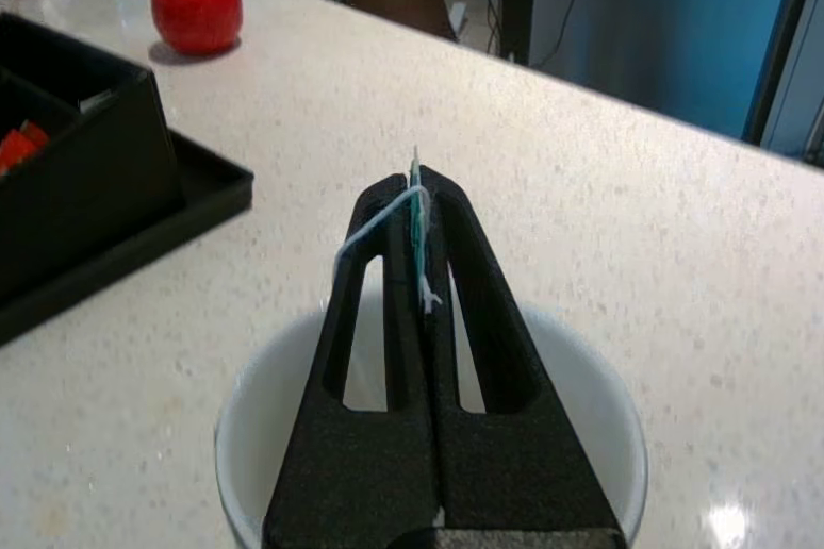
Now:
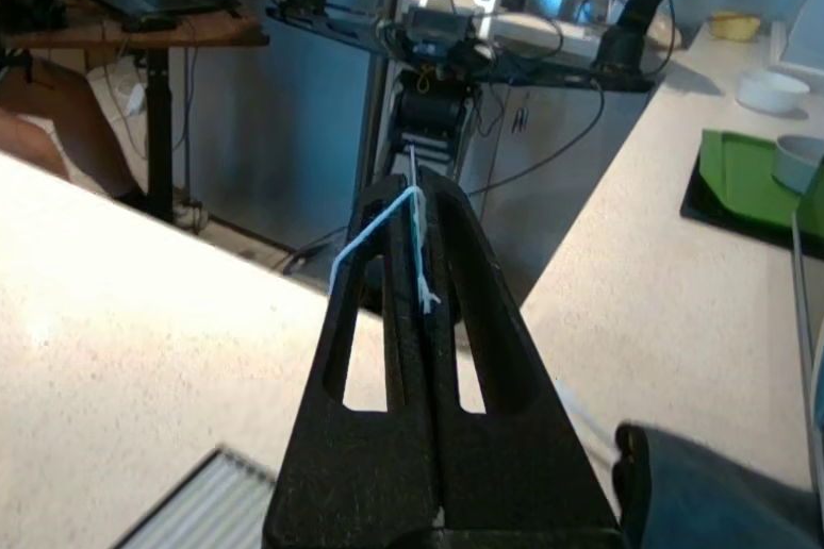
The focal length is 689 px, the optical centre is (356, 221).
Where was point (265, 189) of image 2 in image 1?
hidden
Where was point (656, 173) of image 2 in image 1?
out of view
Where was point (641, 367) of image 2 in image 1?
out of view
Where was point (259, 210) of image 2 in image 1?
hidden
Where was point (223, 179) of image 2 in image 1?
hidden
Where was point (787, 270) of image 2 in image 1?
out of view
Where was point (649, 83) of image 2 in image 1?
out of view
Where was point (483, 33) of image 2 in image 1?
out of view
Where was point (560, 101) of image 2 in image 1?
out of view
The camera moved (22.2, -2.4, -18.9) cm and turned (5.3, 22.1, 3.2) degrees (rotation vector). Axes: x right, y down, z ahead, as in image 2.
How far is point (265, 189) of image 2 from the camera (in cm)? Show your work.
Match in image 1: hidden, so can't triangulate
Estimated depth ≈ 205.1 cm
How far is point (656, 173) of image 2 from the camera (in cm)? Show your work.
Match in image 1: out of view, so can't triangulate
Estimated depth ≈ 91.0 cm
